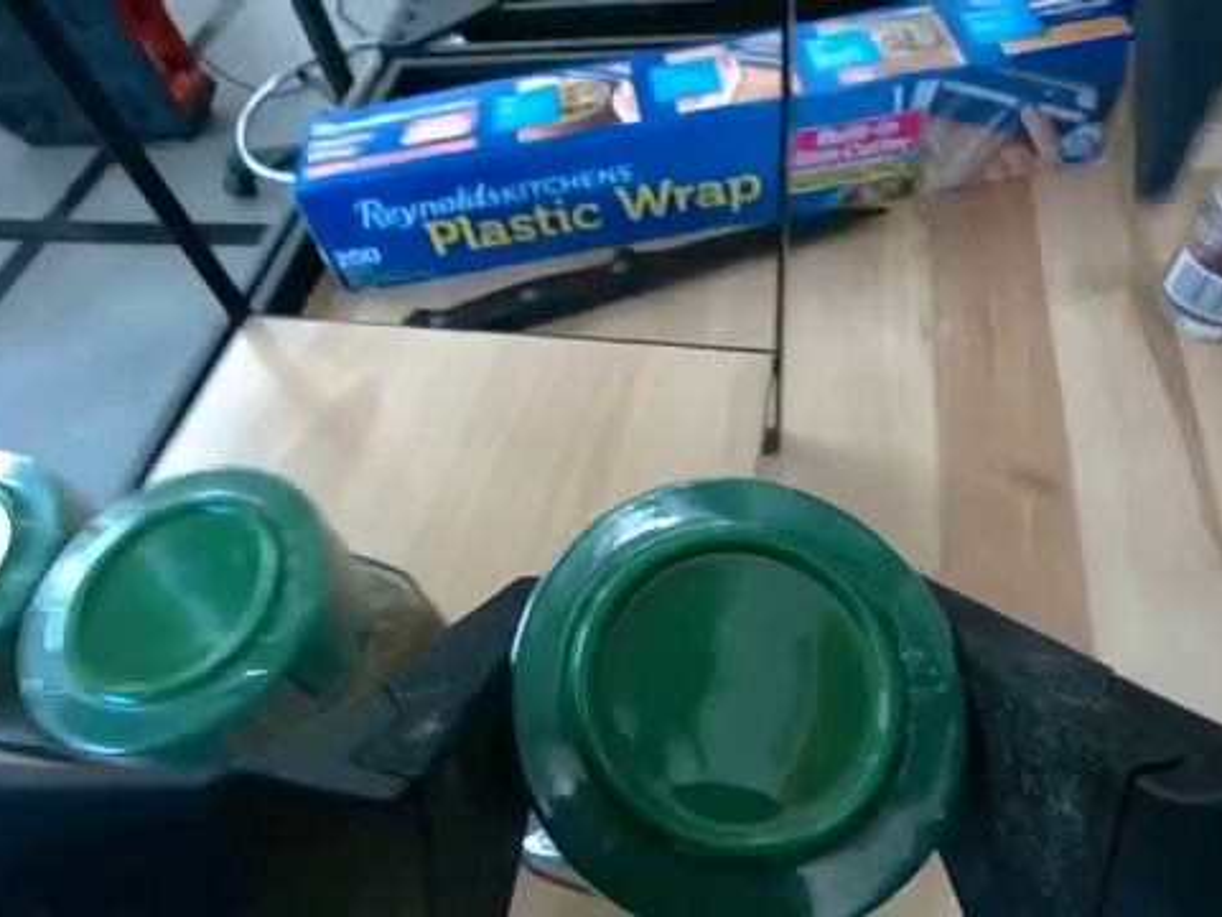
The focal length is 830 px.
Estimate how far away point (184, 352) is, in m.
1.546
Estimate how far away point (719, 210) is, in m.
0.358
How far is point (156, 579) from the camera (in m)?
0.118
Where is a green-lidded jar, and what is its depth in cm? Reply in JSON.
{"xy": [739, 676], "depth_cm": 7.9}
